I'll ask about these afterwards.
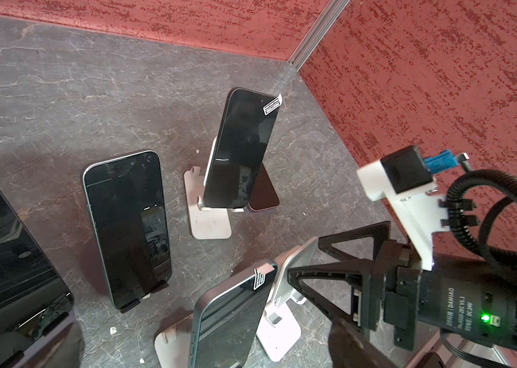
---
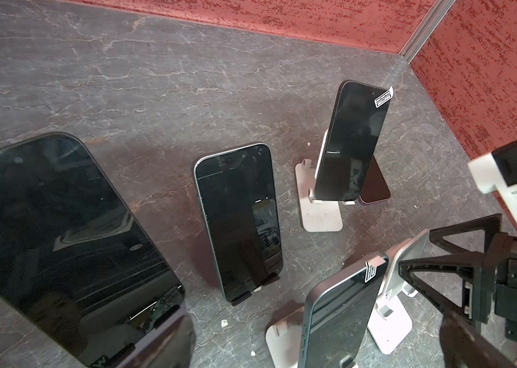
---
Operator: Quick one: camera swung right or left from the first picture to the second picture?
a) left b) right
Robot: a
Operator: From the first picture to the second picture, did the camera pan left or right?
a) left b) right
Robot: a
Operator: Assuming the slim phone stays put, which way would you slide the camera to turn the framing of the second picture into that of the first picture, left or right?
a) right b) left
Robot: a
